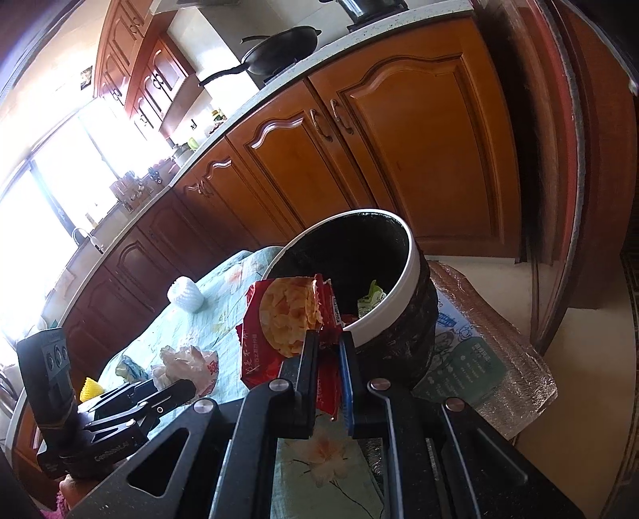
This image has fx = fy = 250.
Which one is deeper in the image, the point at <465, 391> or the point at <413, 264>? The point at <465, 391> is deeper.
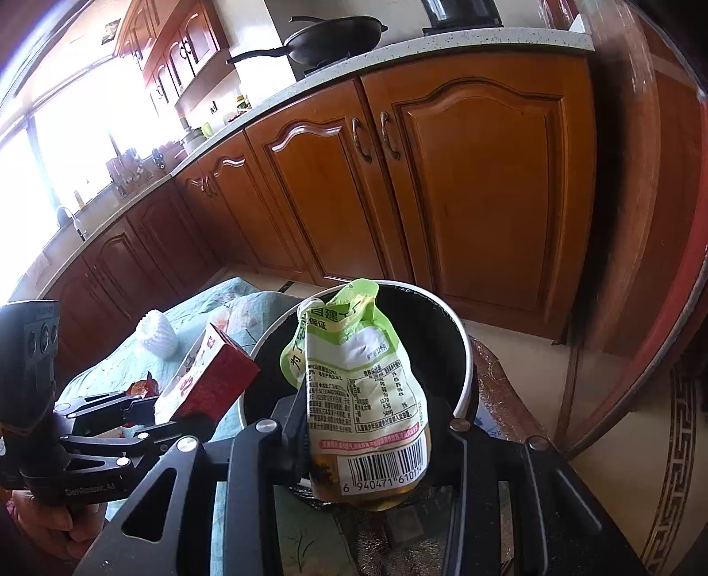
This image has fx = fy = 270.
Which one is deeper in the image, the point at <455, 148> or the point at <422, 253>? The point at <422, 253> is deeper.
